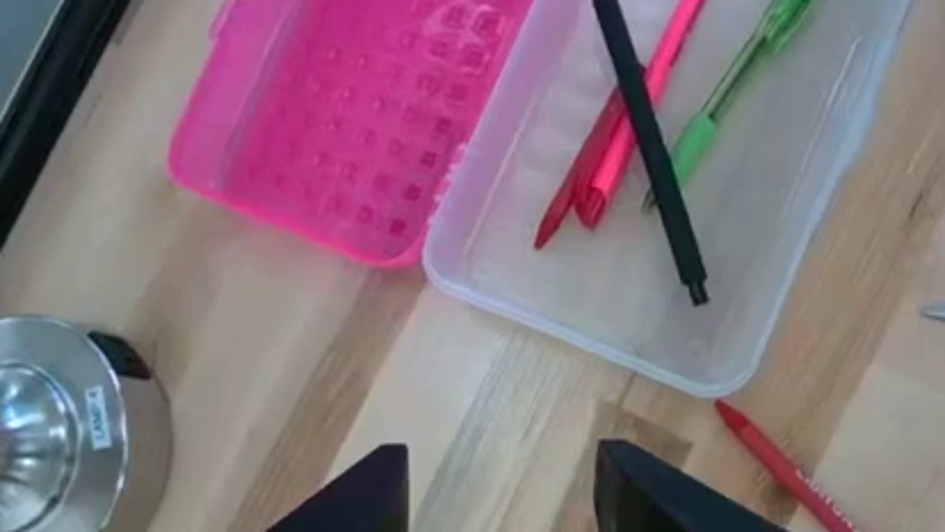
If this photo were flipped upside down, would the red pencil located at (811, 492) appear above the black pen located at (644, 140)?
yes

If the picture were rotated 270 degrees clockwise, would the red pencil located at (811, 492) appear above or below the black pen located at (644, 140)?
above

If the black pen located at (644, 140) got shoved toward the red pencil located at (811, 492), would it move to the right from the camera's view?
yes

